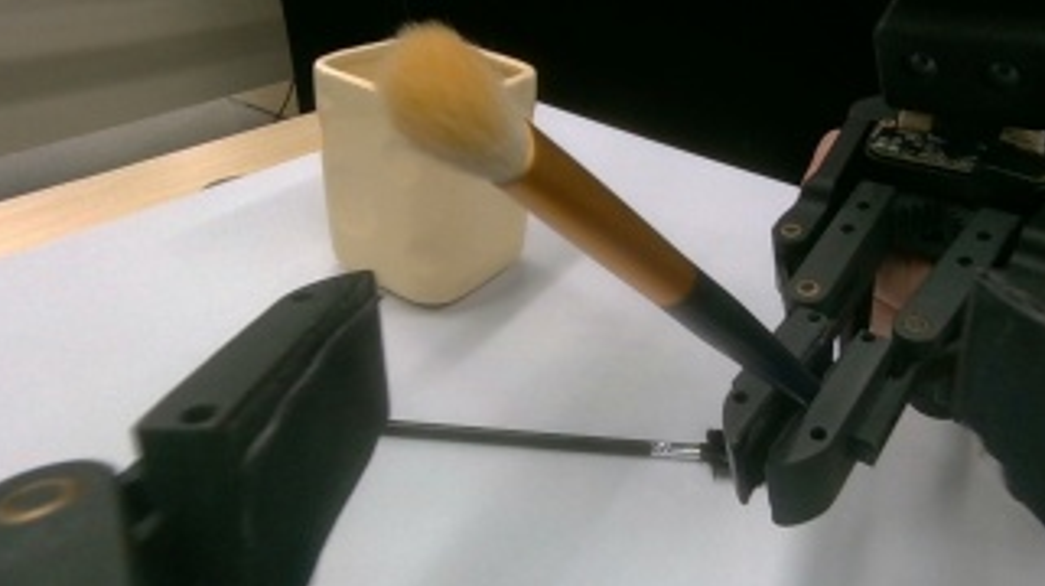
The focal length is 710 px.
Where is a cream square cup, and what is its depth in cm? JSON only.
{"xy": [428, 226], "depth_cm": 32.2}
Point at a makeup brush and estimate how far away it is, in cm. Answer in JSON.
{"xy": [454, 112], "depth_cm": 5.3}
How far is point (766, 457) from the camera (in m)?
0.147
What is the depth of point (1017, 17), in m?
0.160
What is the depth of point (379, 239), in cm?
33.5
